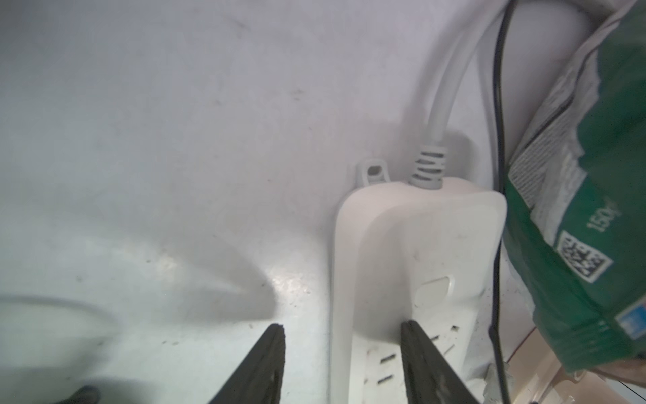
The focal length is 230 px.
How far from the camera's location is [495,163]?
0.120 metres

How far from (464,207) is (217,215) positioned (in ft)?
0.288

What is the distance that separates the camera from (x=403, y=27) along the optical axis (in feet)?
0.254

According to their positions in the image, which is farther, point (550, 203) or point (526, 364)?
point (526, 364)

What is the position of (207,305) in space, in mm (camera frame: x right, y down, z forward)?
(-46, 37, 86)

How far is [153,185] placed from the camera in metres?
0.067

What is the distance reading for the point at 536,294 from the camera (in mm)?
112

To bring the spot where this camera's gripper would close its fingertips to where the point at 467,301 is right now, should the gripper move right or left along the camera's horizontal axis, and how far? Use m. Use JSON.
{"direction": "right", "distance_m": 0.065}

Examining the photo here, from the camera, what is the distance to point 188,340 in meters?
0.088

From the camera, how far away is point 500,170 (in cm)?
11.9

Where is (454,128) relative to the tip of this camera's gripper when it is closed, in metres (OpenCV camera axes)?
(0.056, -0.081, 0.006)

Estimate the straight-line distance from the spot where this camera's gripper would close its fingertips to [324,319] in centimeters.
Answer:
1.8

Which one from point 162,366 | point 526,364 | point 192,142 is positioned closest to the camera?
point 192,142

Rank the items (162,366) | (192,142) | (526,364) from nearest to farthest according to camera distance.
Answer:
(192,142) < (162,366) < (526,364)

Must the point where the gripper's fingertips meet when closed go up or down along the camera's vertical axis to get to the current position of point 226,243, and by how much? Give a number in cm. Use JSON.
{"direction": "up", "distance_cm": 3.6}

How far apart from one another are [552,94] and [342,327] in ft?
0.441

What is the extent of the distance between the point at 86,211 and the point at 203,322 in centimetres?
5.2

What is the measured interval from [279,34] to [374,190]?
0.055 metres

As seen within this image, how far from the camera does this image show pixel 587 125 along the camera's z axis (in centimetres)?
7.9

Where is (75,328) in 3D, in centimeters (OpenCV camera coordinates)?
(-8.0, 3.8, 7.2)

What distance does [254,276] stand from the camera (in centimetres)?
8.9

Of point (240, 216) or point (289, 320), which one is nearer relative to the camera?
point (240, 216)

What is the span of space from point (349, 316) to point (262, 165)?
61 millimetres

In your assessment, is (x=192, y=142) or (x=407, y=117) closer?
(x=192, y=142)

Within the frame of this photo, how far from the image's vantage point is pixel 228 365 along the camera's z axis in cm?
7.5

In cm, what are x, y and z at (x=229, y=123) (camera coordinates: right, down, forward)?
(-3.0, -2.2, 6.9)
